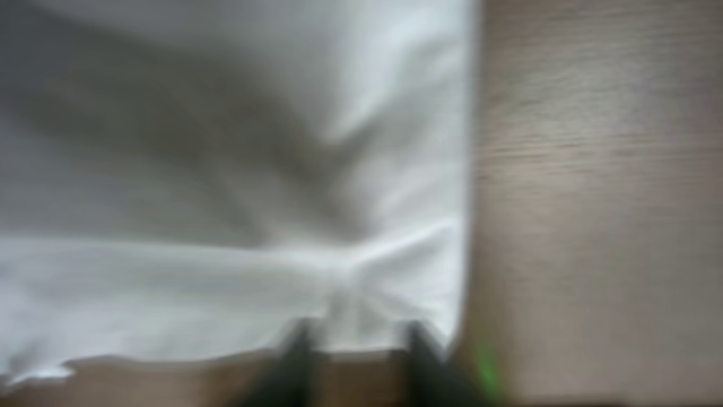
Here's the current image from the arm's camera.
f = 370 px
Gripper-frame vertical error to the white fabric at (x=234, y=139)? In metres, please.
Go 0.044 metres up.
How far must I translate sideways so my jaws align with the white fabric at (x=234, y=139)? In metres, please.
Should be 0.035 metres to the left.
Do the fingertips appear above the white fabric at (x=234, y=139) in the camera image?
No.
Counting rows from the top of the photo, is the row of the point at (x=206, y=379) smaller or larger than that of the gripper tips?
The row number is larger for the point at (x=206, y=379).
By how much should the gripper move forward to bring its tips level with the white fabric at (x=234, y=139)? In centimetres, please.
About 2.9 centimetres.
